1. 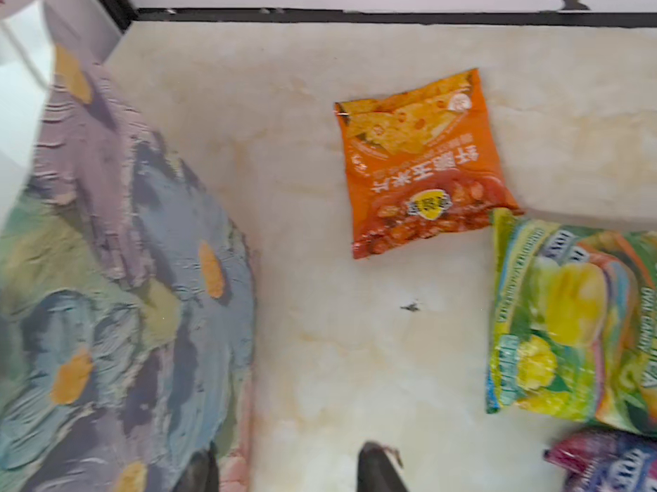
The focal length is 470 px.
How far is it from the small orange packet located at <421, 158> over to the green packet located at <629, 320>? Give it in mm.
187

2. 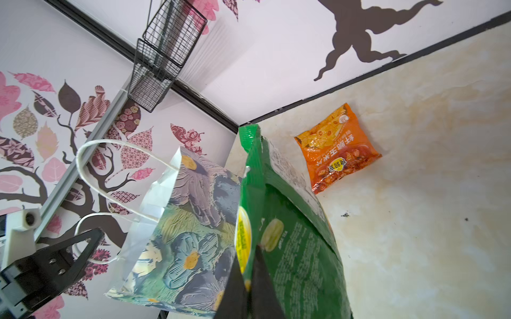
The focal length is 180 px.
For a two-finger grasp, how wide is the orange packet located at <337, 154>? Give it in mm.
129

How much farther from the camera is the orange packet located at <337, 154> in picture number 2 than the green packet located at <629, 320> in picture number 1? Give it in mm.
74

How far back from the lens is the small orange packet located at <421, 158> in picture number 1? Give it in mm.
410

